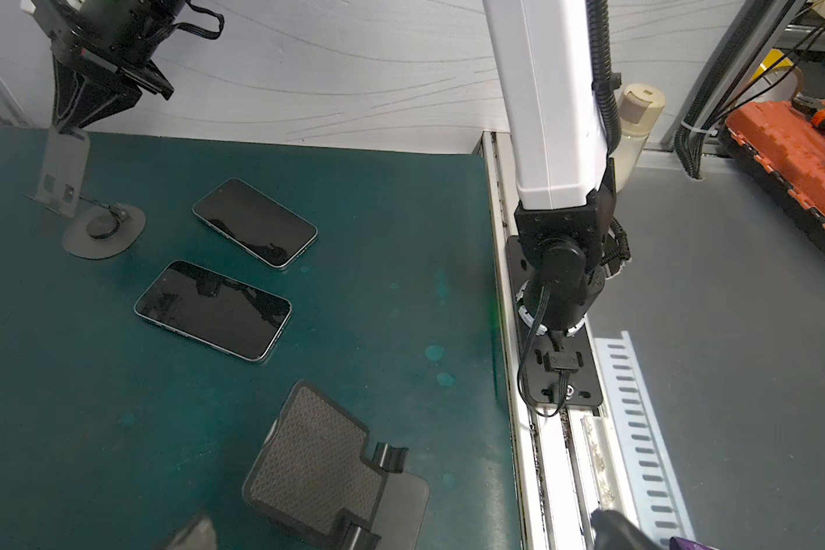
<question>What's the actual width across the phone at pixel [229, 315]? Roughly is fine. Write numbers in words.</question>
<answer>Seventy-one millimetres.</answer>
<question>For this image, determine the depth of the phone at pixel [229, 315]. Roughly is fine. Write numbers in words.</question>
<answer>Three hundred ninety-three millimetres.</answer>
